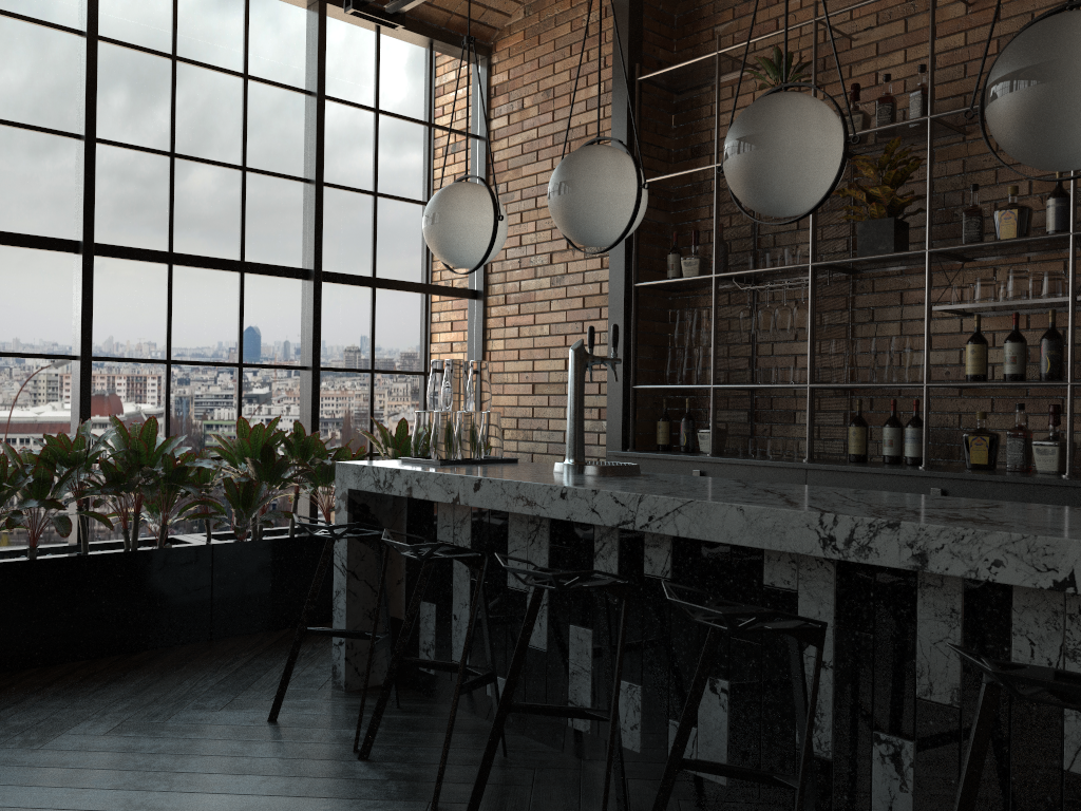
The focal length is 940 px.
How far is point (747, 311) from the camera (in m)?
4.704
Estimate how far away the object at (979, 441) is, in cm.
396.7
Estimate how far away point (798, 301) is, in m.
4.472
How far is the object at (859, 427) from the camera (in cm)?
439.3
